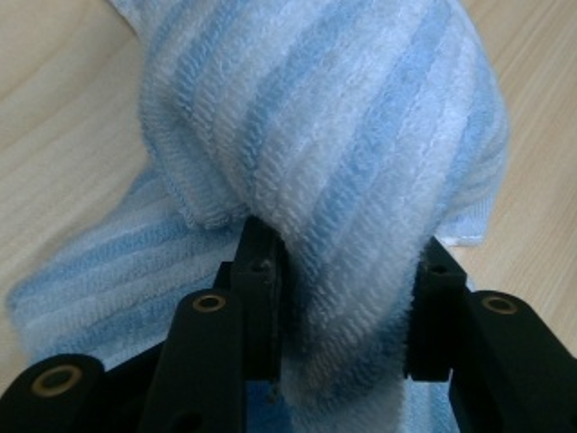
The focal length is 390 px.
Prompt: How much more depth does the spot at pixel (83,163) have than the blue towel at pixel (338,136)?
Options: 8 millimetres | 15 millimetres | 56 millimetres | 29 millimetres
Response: 56 millimetres

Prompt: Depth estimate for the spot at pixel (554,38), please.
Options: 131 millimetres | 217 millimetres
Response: 217 millimetres

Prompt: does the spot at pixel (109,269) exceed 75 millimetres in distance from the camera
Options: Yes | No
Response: Yes

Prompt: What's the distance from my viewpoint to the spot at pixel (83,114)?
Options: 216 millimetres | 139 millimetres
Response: 139 millimetres

